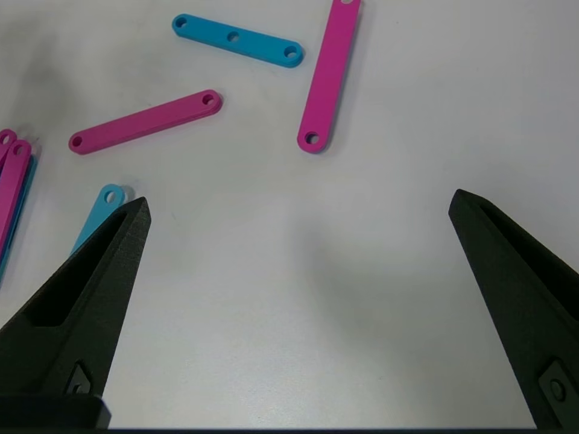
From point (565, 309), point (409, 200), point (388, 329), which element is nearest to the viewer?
point (565, 309)

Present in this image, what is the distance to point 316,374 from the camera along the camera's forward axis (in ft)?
0.754

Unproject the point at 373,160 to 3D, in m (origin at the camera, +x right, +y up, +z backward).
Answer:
(0.055, 0.037, -0.262)

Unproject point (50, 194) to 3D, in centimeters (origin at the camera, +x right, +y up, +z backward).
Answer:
(-19.1, 1.8, -30.3)

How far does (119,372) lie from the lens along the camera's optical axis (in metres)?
0.251

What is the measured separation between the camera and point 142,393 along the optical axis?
0.244 metres

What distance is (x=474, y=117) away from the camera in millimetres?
258

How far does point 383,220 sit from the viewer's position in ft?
0.818

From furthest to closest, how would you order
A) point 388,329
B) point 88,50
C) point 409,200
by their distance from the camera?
point 88,50, point 409,200, point 388,329

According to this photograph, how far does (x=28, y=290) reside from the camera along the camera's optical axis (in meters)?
0.282

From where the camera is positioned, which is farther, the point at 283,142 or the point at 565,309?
the point at 283,142

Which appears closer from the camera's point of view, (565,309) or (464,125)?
(565,309)

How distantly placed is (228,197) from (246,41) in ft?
0.405

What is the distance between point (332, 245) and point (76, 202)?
0.199m

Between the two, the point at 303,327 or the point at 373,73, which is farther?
the point at 373,73

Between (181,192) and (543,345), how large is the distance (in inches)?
9.52

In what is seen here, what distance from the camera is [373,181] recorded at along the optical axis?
0.845 ft

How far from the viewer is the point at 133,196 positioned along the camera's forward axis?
0.942 ft

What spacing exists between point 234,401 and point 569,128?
0.861 ft

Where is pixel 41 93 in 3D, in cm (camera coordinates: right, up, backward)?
(-22.0, 11.0, -33.5)

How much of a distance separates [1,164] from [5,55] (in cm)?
12.5

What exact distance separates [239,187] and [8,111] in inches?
9.30

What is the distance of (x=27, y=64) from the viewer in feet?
1.145
